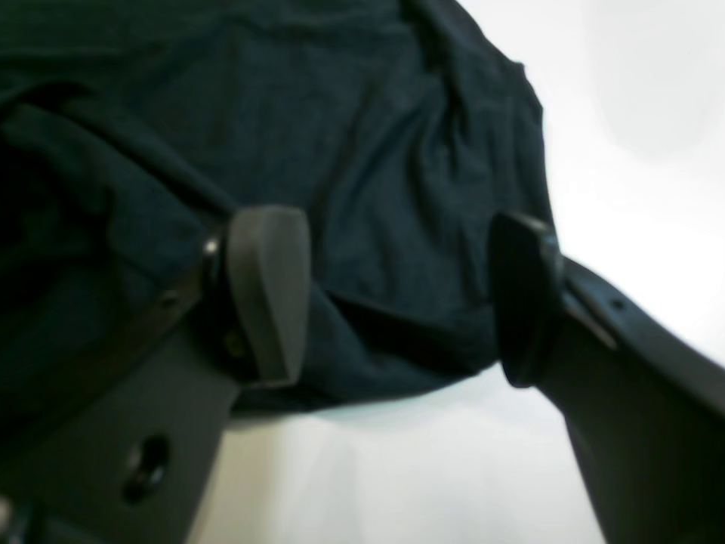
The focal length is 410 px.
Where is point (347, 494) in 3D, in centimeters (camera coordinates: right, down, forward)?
(-0.5, 9.0, 16.8)

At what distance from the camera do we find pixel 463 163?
224 mm

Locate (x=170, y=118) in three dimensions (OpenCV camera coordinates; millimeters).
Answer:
(-101, -82, 229)

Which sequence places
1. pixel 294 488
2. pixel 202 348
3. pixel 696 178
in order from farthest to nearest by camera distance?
1. pixel 696 178
2. pixel 294 488
3. pixel 202 348

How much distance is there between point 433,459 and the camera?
174mm

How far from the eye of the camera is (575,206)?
22.1 cm

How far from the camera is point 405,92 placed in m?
0.24

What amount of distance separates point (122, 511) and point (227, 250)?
1.71 inches

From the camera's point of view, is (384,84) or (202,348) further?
(384,84)

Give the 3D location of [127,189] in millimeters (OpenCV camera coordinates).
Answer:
(-107, -38, 198)

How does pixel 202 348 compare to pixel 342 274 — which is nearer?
pixel 202 348

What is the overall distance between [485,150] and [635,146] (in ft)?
0.32

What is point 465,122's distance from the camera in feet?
0.76

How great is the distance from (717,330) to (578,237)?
0.279ft

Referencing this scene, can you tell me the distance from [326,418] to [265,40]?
21.6 centimetres

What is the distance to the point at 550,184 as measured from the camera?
0.23 meters

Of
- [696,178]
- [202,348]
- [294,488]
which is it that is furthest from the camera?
[696,178]

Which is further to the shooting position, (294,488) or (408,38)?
(408,38)

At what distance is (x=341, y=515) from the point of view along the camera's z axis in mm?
165

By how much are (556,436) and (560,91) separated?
20.4 cm

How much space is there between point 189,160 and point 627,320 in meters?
0.21

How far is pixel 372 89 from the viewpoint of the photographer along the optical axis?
0.787ft

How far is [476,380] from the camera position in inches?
7.33
